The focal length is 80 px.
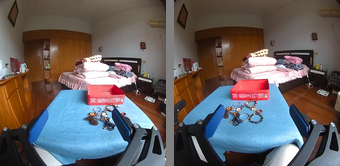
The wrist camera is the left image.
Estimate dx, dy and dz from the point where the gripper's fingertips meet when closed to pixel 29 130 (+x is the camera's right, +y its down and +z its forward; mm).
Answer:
(-48, 5, -75)

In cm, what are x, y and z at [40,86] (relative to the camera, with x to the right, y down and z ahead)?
(-162.1, 12.0, 270.7)

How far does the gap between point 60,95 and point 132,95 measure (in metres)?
1.821

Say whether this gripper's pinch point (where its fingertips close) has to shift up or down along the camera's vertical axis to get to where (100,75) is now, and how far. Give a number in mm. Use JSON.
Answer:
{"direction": "up", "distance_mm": 192}

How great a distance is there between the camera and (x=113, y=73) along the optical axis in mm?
1797

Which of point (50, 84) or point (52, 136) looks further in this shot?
point (50, 84)

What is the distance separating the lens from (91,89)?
66.7 centimetres

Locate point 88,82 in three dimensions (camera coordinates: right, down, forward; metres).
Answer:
(0.088, -0.016, 1.272)

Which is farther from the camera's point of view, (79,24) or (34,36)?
(79,24)

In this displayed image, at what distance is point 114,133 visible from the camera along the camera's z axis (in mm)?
237

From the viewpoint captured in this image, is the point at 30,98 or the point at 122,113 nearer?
the point at 122,113

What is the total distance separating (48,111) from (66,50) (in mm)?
3530

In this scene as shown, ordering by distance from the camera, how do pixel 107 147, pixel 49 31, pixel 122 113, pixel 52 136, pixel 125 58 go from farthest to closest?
1. pixel 49 31
2. pixel 125 58
3. pixel 122 113
4. pixel 52 136
5. pixel 107 147

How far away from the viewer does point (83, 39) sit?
371.5cm

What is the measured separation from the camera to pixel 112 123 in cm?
29.0

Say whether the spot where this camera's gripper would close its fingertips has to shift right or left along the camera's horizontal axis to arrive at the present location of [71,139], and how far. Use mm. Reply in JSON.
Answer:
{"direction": "left", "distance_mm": 33}

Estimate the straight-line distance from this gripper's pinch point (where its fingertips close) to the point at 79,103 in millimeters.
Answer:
365

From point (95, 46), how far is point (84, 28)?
3.999 ft

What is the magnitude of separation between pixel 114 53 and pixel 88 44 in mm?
1677

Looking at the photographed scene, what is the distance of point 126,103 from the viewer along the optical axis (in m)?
0.452

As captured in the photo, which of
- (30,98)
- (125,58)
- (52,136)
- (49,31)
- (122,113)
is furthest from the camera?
(49,31)

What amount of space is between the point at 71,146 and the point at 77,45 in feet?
13.193

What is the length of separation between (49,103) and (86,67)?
1.062 m

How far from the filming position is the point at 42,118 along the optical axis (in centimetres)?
8.2

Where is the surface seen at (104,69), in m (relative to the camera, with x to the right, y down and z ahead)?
(0.459, -0.284, 1.616)

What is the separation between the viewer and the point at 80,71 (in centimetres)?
155.7

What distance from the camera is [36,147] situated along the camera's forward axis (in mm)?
182
